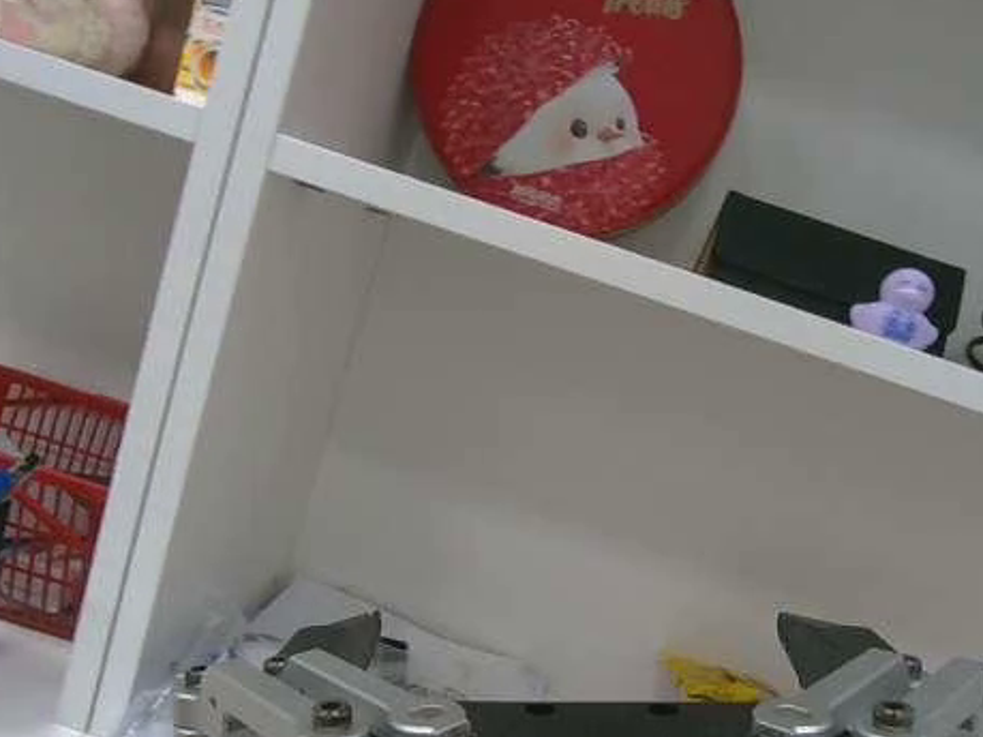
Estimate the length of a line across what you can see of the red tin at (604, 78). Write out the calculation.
Real size ≈ 21.7 cm
Endpoints: (410, 78), (742, 78)
Apparent size = 742 − 410 = 332 px
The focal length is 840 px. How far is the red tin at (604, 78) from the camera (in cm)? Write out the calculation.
Depth = focal length × real size ÷ apparent size = 840 × 21.7 ÷ 332 = 54.9 cm
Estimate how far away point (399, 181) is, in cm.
40.8
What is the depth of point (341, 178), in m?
0.411
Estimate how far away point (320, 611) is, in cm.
65.5
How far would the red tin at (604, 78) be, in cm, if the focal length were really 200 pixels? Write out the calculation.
Depth = focal length × real size ÷ apparent size = 200 × 21.7 ÷ 332 = 13.1 cm
